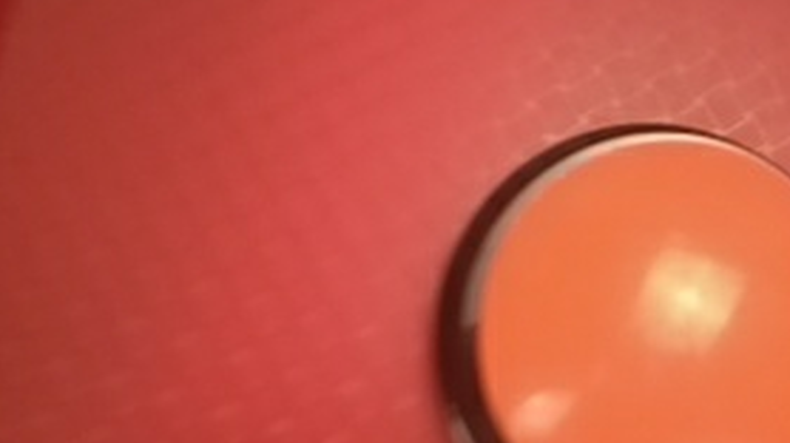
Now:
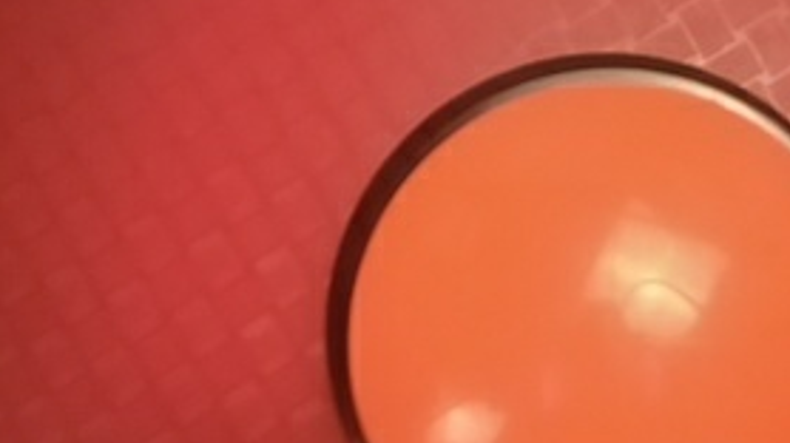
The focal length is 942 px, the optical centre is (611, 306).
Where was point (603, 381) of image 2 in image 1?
[665, 360]
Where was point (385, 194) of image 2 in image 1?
[496, 220]
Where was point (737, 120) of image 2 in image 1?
[761, 172]
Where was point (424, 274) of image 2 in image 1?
[533, 277]
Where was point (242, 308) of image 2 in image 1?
[355, 315]
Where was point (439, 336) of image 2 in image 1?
[543, 324]
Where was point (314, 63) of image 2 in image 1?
[420, 125]
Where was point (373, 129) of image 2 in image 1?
[466, 177]
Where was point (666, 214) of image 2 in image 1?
[711, 238]
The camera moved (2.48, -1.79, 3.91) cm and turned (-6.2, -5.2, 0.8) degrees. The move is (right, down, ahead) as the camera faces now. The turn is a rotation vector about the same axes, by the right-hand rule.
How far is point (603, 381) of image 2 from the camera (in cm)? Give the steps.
In image 1: (665, 360)
Lens distortion: small
With the camera's turn undone = (665, 360) rotated by (6.2, 5.2, -0.8) degrees = (752, 257)
Shift in x = 752 - 603 = 149 px
Pixels from centre = 752 - 611 = 141 px
Depth = (focal length * move right - pixels from centre * move ahead) / shift = (942 * 2.48 - 141 * 3.91) / 149 = (2336.16 - 551.31) / 149 = 1784.85 / 149 = 12.0 cm
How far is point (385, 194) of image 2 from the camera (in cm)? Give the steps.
In image 1: (496, 220)
Lens distortion: small
With the camera's turn undone = (496, 220) rotated by (6.2, 5.2, -0.8) degrees = (579, 118)
Shift in x = 579 - 385 = 194 px
Pixels from centre = 579 - 611 = -32 px
Depth = (focal length * move right - pixels from centre * move ahead) / shift = (942 * 2.48 - (-32) * 3.91) / 194 = (2336.16 - (-125.12)) / 194 = 2461.28 / 194 = 12.7 cm
